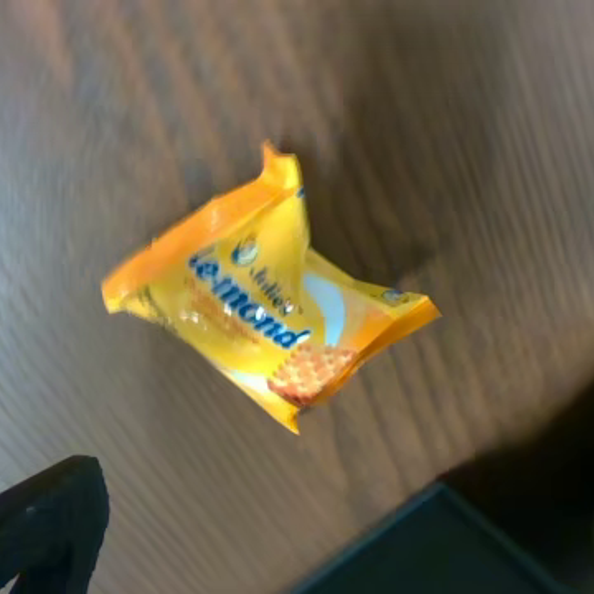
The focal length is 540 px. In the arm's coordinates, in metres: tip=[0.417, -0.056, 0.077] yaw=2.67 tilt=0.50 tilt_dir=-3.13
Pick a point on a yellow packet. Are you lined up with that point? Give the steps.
Yellow packet: pixel (231, 281)
Going straight down, the gripper lands at: (246, 371)
Gap right in the image: about -0.005 m
Gap up in the image: about 0.027 m
Image right, in the arm's axes = (cos(yaw), sin(yaw)) = (cos(2.67), sin(2.67)) = (-0.891, 0.454)
Image up, in the arm's axes = (-sin(yaw), cos(yaw)) = (-0.454, -0.891)
Move = gap right * image right + gap up * image up = -0.005 * (-0.891, 0.454) + 0.027 * (-0.454, -0.891) = (-0.008, -0.026) m
Goal = tip + move = (0.417, -0.056) + (-0.008, -0.026) = (0.409, -0.082) m
Distance to move = sqrt((-0.008)^2 + (-0.026)^2) = 0.027 m
Lined up (within 0.02 m)? 0.027 >= 0.02, so no
